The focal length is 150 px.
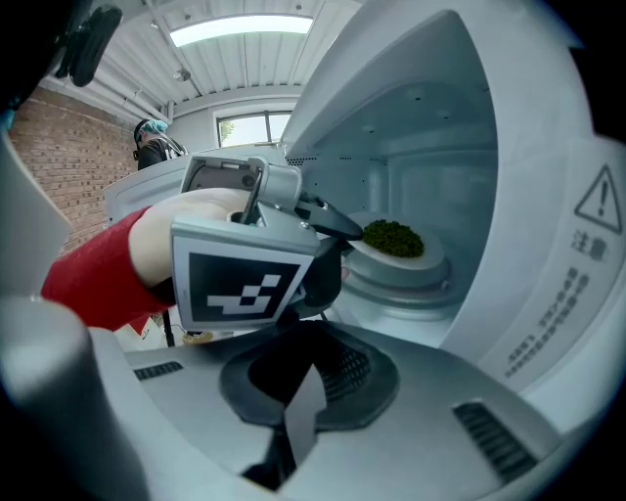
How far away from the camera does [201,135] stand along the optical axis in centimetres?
150.3

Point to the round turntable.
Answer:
(401, 279)

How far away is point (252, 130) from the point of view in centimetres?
181.6

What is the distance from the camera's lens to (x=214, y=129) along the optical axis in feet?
5.071

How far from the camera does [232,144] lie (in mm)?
1803

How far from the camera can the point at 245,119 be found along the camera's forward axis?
1.715 metres

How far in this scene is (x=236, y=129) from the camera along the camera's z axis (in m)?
1.737

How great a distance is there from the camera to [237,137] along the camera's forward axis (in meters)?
1.787

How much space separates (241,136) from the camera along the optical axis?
179.9cm
